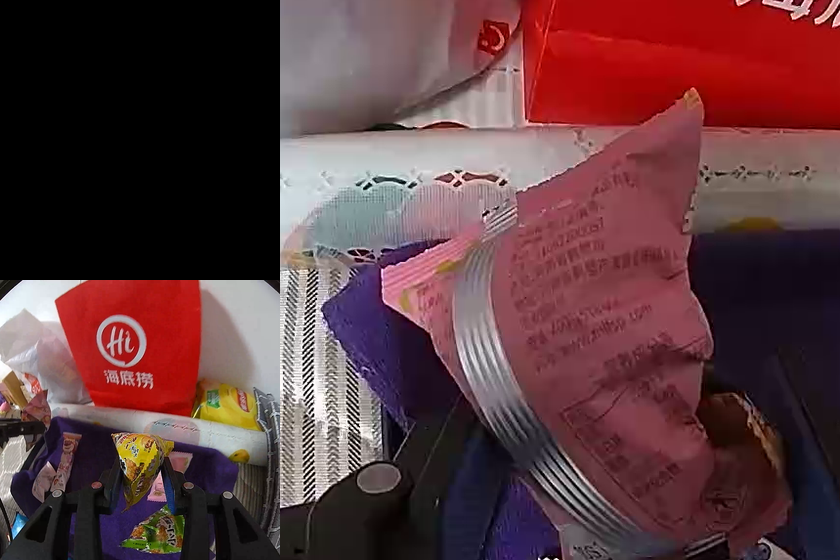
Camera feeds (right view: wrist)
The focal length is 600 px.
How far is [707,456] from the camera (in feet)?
0.30

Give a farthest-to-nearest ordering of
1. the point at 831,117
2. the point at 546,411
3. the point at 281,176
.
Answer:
the point at 831,117, the point at 281,176, the point at 546,411

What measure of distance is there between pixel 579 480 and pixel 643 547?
0.02 metres

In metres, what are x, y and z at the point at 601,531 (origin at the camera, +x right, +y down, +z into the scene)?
(0.006, 0.041, 0.093)

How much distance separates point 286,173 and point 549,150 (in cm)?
8.4

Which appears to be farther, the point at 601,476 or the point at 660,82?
the point at 660,82

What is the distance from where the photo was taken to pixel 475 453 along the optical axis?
89mm

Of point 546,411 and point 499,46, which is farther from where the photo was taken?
point 499,46

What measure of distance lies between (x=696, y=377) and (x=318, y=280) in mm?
156

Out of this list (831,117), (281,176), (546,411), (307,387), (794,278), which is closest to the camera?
(546,411)

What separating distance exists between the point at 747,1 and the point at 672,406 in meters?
0.16

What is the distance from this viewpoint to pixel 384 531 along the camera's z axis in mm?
72

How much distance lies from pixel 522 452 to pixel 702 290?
0.13m

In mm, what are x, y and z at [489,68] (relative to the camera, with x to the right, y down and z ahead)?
(-33, -94, 259)

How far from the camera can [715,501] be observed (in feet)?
0.31

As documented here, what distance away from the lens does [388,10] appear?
0.570 feet

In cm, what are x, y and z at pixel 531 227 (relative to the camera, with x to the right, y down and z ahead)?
(-0.5, -0.8, 9.5)

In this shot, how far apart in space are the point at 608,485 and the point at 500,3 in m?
0.24

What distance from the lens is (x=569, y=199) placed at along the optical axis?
0.10 m

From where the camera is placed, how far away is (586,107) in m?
0.24

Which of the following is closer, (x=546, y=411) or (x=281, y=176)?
(x=546, y=411)

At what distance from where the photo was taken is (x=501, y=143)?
0.19 metres

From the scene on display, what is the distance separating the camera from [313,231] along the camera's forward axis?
173mm
